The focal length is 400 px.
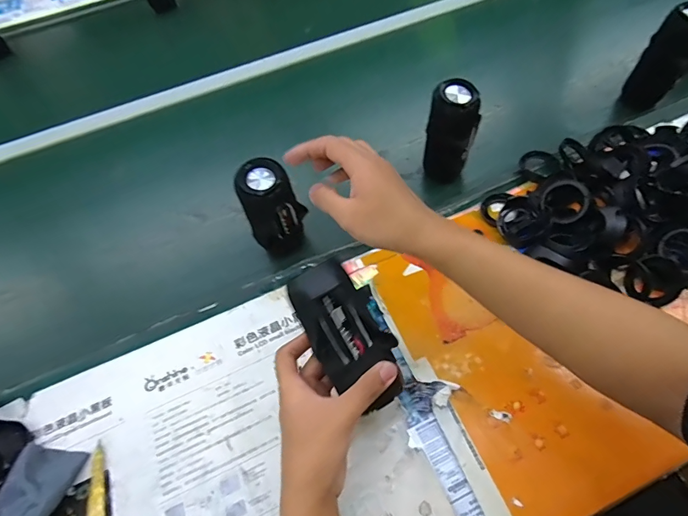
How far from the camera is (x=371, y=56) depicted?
3.162 feet

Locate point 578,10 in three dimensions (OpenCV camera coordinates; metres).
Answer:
(0.617, -0.649, 1.008)

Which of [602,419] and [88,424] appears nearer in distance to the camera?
[602,419]

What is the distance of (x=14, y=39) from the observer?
3.522 feet

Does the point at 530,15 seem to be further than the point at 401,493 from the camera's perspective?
Yes

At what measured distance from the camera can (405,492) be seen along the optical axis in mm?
402

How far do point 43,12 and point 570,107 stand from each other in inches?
54.87

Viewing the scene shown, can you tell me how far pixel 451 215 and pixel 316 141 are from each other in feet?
0.904

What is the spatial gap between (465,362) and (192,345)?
1.124ft

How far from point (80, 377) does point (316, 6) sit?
4.172 ft

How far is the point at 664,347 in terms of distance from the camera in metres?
0.308

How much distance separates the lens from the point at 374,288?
1.724 feet

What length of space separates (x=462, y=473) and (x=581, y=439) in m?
0.130

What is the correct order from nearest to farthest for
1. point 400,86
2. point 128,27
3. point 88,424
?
point 88,424 → point 400,86 → point 128,27

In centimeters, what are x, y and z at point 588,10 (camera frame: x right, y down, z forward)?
(63.2, -64.0, 99.0)

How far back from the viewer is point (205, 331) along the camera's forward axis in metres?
0.533

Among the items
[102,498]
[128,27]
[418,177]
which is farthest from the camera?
[128,27]

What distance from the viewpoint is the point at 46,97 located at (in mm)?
1094

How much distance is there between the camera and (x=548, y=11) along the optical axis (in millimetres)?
1057

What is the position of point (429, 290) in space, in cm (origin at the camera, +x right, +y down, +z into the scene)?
(11.3, 4.2, 51.6)

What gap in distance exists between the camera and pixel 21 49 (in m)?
1.074

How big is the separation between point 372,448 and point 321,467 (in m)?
0.107

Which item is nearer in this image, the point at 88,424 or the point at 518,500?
the point at 518,500
